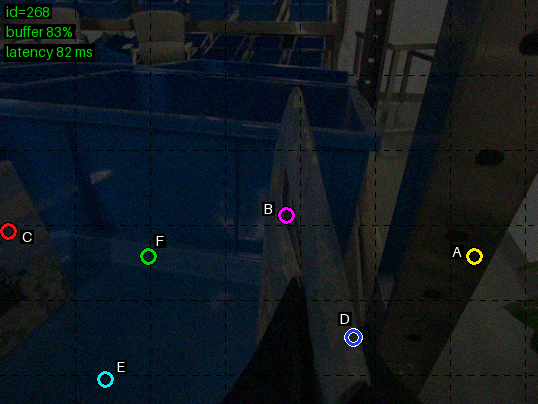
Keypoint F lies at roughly 40 cm from the camera.
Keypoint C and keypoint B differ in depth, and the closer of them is keypoint B.
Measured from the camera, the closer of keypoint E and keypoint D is keypoint D.
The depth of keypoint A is 20 cm.
